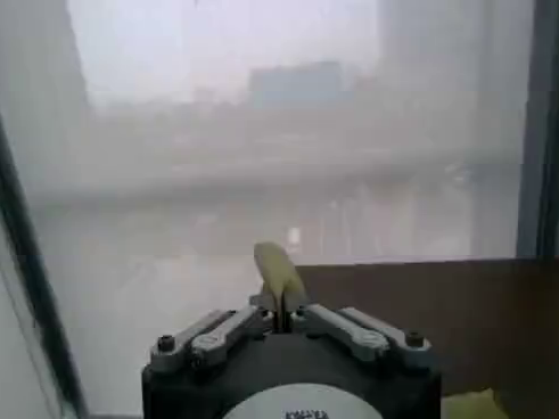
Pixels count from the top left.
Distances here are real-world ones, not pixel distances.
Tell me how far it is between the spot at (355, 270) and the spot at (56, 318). ~84.4 cm.
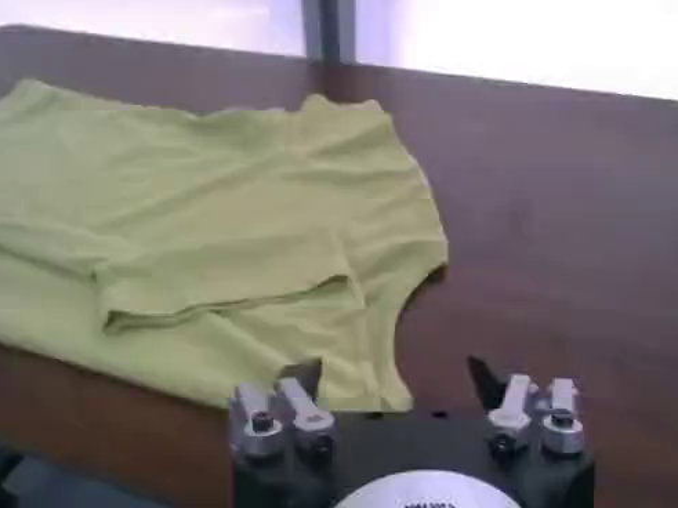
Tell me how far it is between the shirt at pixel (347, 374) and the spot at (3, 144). ~43.8 cm.
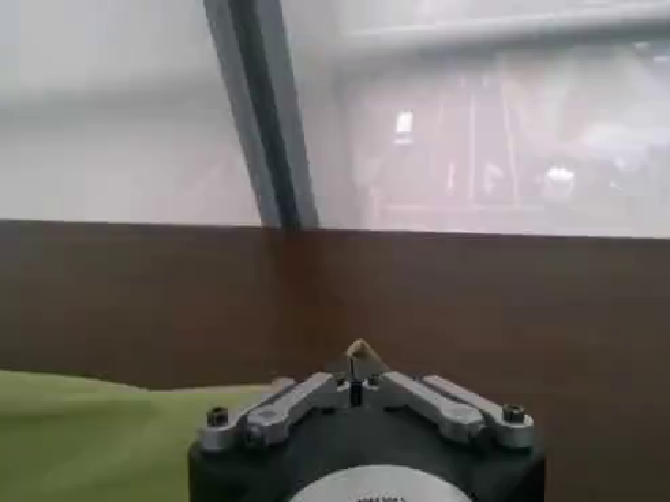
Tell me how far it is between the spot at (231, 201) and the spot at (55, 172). ~32.8 cm.
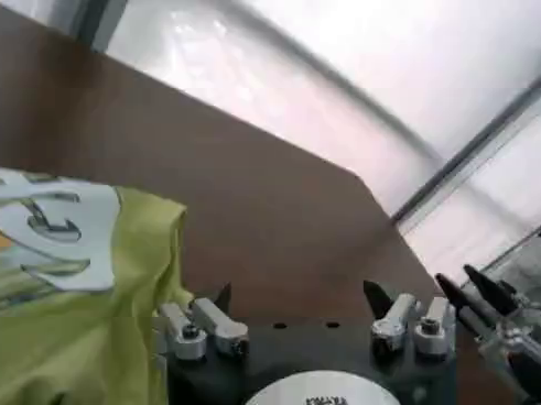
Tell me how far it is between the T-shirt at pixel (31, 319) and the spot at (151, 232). ~9.1 cm.
